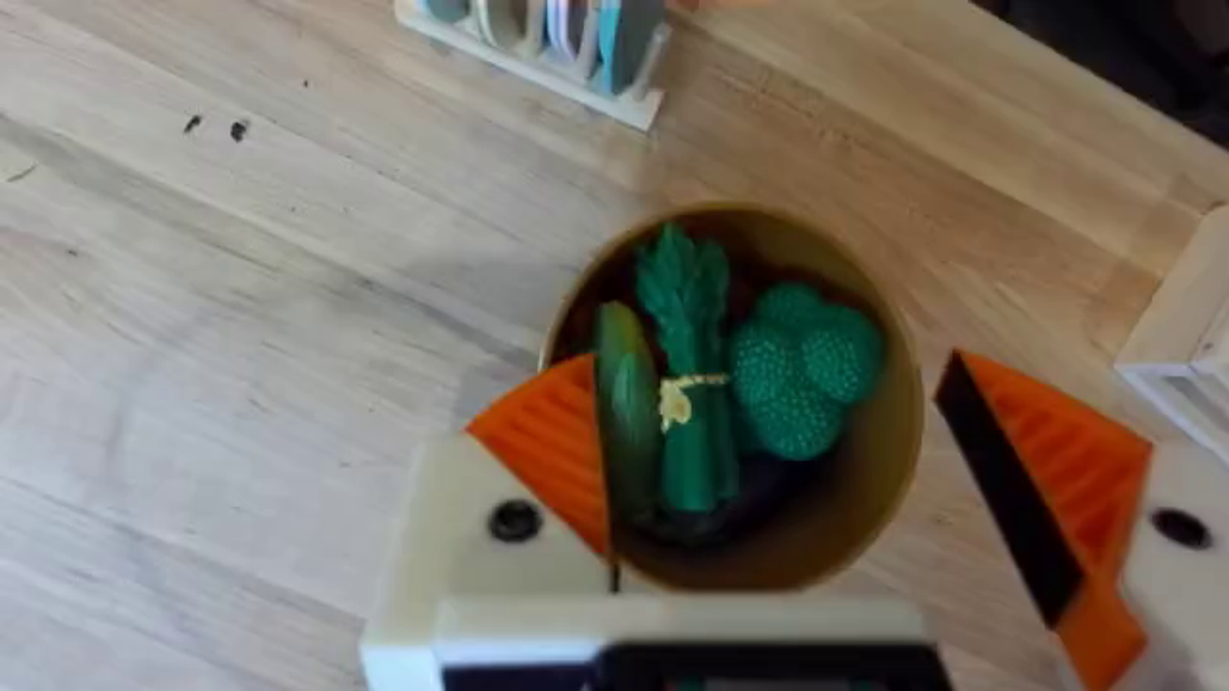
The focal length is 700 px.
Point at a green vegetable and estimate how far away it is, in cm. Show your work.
Location: (628, 421)
Edges: (623, 303), (634, 520)
Size in the image = sqrt((634 - 623)^2 + (520 - 303)^2) = 217 px
True size: about 8.1 cm
Distance from the camera = focal length * true size / size in the image = 700 * 8.1 / 217 = 26.1 cm
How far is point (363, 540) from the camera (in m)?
0.310
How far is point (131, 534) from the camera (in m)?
0.295
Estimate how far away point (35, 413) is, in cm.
29.1
